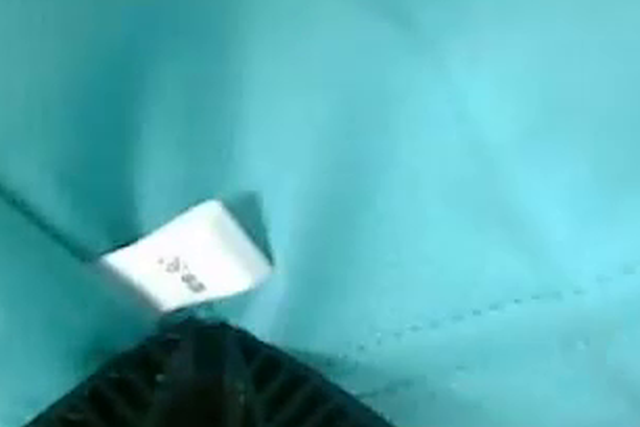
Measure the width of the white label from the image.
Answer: Looks like 0.6 inches.
